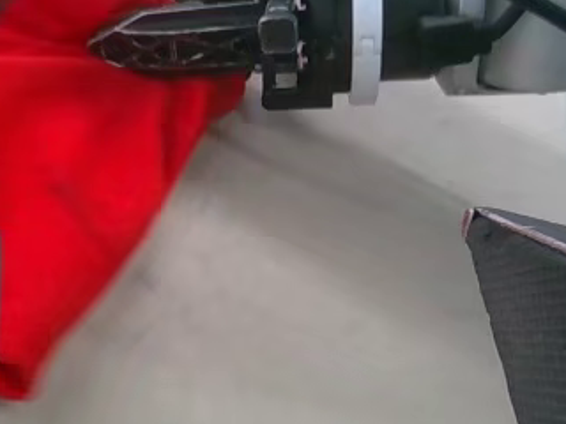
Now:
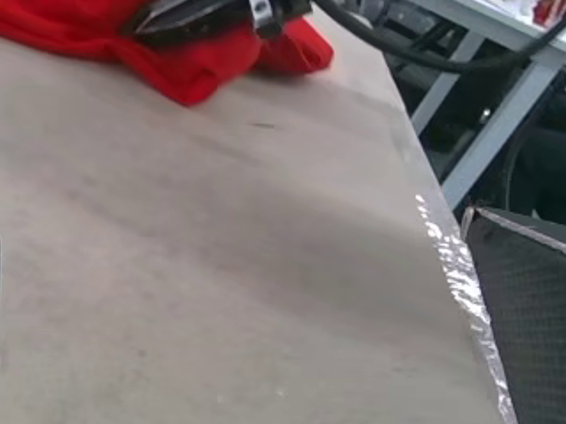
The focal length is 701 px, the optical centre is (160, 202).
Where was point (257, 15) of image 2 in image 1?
moved
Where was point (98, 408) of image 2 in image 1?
[241, 178]
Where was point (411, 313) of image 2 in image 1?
[515, 178]
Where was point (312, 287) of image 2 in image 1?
[429, 144]
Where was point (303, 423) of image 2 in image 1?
[393, 220]
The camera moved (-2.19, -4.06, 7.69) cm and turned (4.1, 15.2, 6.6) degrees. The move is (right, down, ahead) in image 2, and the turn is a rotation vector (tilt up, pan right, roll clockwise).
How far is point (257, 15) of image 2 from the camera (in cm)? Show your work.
In image 1: it moved, so can't triangulate
Depth by eye ~ 30.5 cm
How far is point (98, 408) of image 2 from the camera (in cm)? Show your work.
In image 1: (241, 178)
Lens distortion: small
Without the rotation = (241, 178) rotated by (-4.1, -15.2, -6.6) degrees = (54, 230)
Disparity in y = 230 - 408 = -178 px
Pixels from centre = 230 - 202 = 28 px
Depth = (focal length * move down - pixels from centre * move ahead) / disparity = (701 * (-4.06) - 28 * 7.69) / (-178) = (-2846.06 - 215.32) / (-178) = -3061.38 / (-178) = 17.2 cm
